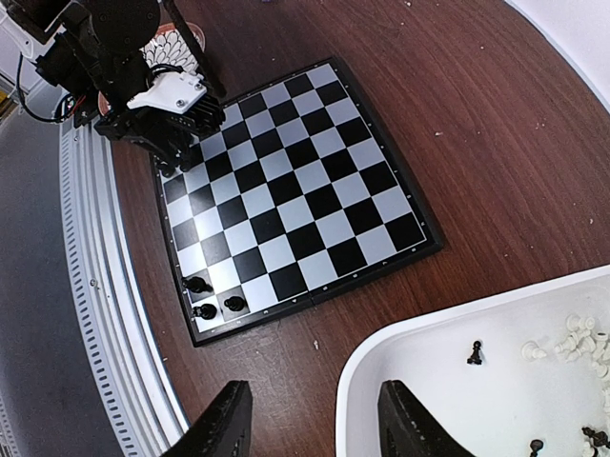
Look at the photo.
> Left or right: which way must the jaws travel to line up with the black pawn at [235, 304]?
That's left.
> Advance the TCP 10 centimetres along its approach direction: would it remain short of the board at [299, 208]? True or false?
true
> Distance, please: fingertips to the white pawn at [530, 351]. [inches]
Around 11.7 inches to the white pawn at [530, 351].
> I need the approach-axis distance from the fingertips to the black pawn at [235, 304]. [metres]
Close to 0.198 metres.
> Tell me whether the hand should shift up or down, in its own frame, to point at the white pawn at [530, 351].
The gripper should go down.
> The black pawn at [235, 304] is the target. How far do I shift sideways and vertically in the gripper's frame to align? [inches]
It's 3.1 inches left and 4.5 inches down.
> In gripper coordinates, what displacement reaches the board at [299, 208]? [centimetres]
It's 1.3 centimetres left, 3.1 centimetres down and 25.3 centimetres forward.
